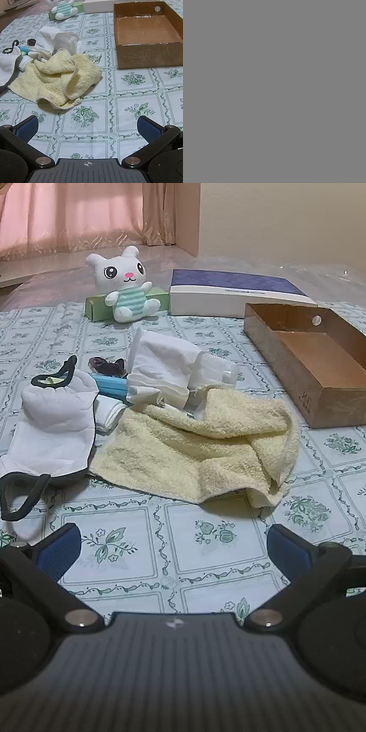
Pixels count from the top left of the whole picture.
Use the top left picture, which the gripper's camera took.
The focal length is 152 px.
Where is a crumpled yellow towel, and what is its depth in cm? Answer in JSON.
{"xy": [59, 77], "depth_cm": 31.0}
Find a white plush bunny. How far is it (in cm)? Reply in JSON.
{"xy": [61, 2], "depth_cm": 63.0}
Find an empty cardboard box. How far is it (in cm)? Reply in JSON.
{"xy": [154, 36], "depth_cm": 42.8}
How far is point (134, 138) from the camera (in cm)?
22.5
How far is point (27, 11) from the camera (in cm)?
94.9
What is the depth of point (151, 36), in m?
0.43
